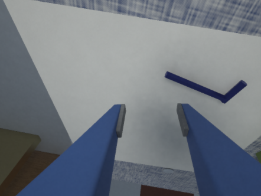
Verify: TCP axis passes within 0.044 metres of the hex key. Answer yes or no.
no
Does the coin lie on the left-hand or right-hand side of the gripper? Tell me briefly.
Right, no doubt.
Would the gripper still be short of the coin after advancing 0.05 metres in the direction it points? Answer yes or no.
yes
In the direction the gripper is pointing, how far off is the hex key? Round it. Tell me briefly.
The hex key is 0.06 metres ahead.
